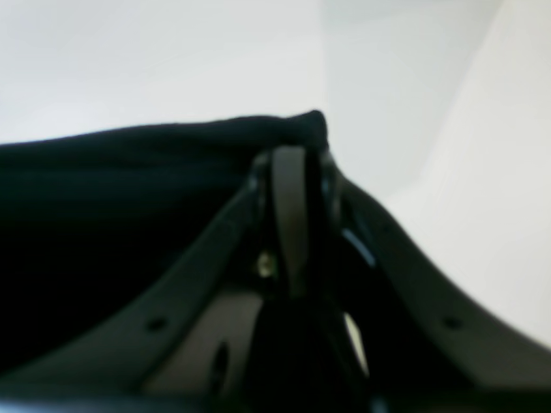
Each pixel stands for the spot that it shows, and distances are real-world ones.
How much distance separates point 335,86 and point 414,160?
3.38 inches

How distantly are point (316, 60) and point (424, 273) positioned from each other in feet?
0.85

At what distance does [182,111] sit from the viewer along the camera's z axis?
27.4 cm

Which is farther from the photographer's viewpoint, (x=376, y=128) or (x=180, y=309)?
(x=376, y=128)

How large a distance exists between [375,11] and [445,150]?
0.15m

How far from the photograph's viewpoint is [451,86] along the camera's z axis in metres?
0.28

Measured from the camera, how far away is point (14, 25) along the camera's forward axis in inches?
12.07

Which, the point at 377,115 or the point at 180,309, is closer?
the point at 180,309

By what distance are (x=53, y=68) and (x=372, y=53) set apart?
0.830 feet

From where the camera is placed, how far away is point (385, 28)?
0.988 ft

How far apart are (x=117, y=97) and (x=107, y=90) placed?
10 millimetres

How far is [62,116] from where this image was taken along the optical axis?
27.5cm

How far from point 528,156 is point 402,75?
0.12 metres

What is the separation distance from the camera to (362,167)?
254 mm

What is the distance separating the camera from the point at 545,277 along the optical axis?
223mm

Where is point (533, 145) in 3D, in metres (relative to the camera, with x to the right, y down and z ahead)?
(0.199, -0.047, 0.257)

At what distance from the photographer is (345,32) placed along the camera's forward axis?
300 millimetres

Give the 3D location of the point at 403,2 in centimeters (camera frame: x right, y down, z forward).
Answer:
(11.7, -18.5, 31.2)

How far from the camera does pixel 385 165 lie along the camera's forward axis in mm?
255

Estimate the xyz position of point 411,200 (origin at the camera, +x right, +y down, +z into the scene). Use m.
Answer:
(0.096, -0.004, 0.244)
